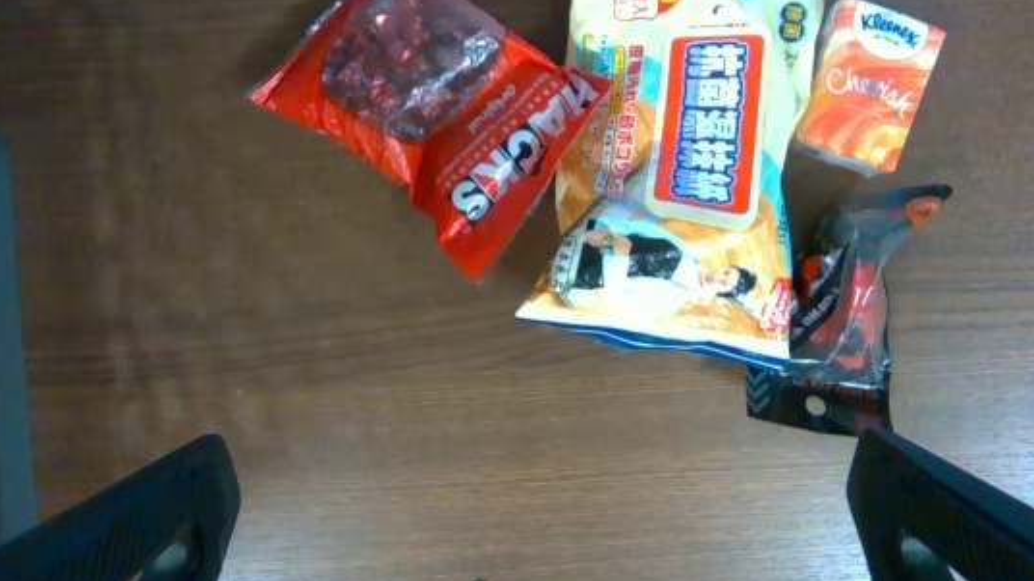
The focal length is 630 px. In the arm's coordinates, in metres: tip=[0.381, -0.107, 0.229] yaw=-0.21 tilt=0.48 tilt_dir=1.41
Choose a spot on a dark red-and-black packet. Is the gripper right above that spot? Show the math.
Dark red-and-black packet: at (822, 396)
Going straight down, the gripper lands at: (554, 327)
Gap right in the picture ≈ 0.137 m
Gap up in the picture ≈ -0.037 m
Picture right, in the arm's axes = (cos(yaw), sin(yaw)) = (cos(-0.21), sin(-0.21)) = (0.978, -0.208)
Picture up, in the arm's axes = (-sin(yaw), cos(yaw)) = (0.208, 0.978)
Move = gap right × picture right + gap up × picture up = 0.137 × (0.978, -0.208) + (-0.037) × (0.208, 0.978) = (0.126, -0.065) m
Goal = tip + move = (0.381, -0.107) + (0.126, -0.065) = (0.507, -0.172) m
Distance to move = √(0.126² + (-0.065)²) = 0.142 m
Lined up (within 0.02 m)? 0.142 ≥ 0.02, so no
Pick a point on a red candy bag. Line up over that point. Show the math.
Red candy bag: at (411, 78)
Going straight down, the gripper lands at: (554, 327)
Gap right in the picture ≈ -0.069 m
Gap up in the picture ≈ 0.118 m
Picture right, in the arm's axes = (cos(yaw), sin(yaw)) = (cos(-0.21), sin(-0.21)) = (0.978, -0.208)
Picture up, in the arm's axes = (-sin(yaw), cos(yaw)) = (0.208, 0.978)
Move = gap right × picture right + gap up × picture up = -0.069 × (0.978, -0.208) + 0.118 × (0.208, 0.978) = (-0.043, 0.130) m
Goal = tip + move = (0.381, -0.107) + (-0.043, 0.130) = (0.338, 0.023) m
Distance to move = √((-0.043)² + 0.130²) = 0.137 m
Already lined up (within 0.02 m)? 0.137 ≥ 0.02, so no
